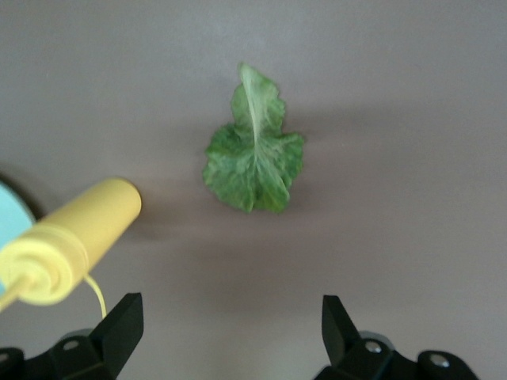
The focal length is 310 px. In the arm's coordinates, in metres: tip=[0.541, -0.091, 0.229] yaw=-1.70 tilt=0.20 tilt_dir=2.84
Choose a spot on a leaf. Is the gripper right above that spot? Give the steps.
Leaf: at (252, 168)
Going straight down, the gripper lands at: (251, 183)
Error right in the image ≈ 0.001 m
Error up in the image ≈ 0.020 m
Image right, in the arm's axes = (cos(yaw), sin(yaw)) = (cos(-1.70), sin(-1.70)) = (-0.129, -0.992)
Image up, in the arm's axes = (-sin(yaw), cos(yaw)) = (0.992, -0.129)
Move = error right × image right + error up × image up = 0.001 × (-0.129, -0.992) + 0.020 × (0.992, -0.129) = (0.020, -0.004) m
Target = tip + move = (0.541, -0.091) + (0.020, -0.004) = (0.561, -0.095) m
Length of the move = √(0.020² + (-0.004)²) = 0.02040 m
Lined up (within 0.02 m)? 0.02040 ≥ 0.02, so no
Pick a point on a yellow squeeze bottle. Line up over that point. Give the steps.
Yellow squeeze bottle: at (44, 263)
Going straight down, the gripper lands at: (251, 183)
Error right in the image ≈ -0.155 m
Error up in the image ≈ -0.018 m
Image right, in the arm's axes = (cos(yaw), sin(yaw)) = (cos(-1.70), sin(-1.70)) = (-0.129, -0.992)
Image up, in the arm's axes = (-sin(yaw), cos(yaw)) = (0.992, -0.129)
Move = error right × image right + error up × image up = -0.155 × (-0.129, -0.992) + (-0.018) × (0.992, -0.129) = (0.002, 0.156) m
Target = tip + move = (0.541, -0.091) + (0.002, 0.156) = (0.543, 0.065) m
Length of the move = √(0.002² + 0.156²) = 0.156 m
Lined up already (within 0.02 m)? 0.156 ≥ 0.02, so no
